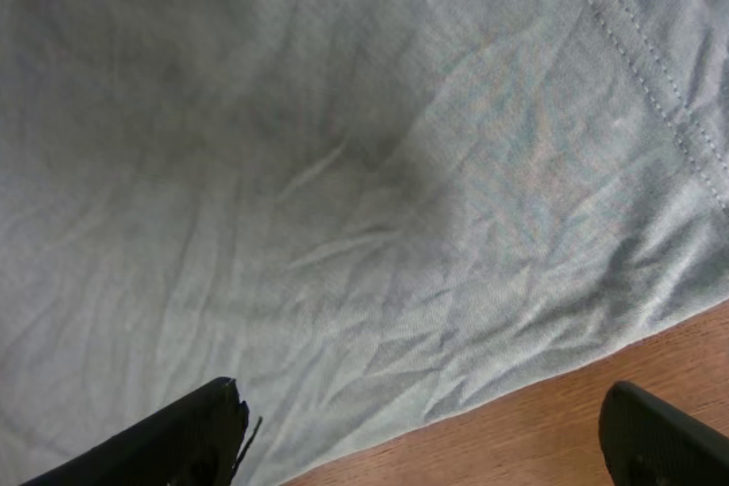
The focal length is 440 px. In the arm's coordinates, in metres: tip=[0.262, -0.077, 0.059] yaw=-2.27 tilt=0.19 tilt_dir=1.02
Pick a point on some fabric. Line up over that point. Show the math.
Fabric: at (369, 204)
Going straight down, the gripper lands at: (458, 257)
Offset right in the image ≈ -0.032 m
Offset up in the image ≈ 0.018 m
Image right, in the arm's axes = (cos(yaw), sin(yaw)) = (cos(-2.27), sin(-2.27)) = (-0.644, -0.765)
Image up, in the arm's axes = (-sin(yaw), cos(yaw)) = (0.765, -0.644)
Move = offset right * image right + offset up * image up = -0.032 * (-0.644, -0.765) + 0.018 * (0.765, -0.644) = (0.034, 0.013) m
Target = tip + move = (0.262, -0.077) + (0.034, 0.013) = (0.296, -0.064) m
Distance to move = sqrt(0.034^2 + 0.013^2) = 0.036 m
Lined up to begin with (within 0.02 m)? 0.036 >= 0.02, so no
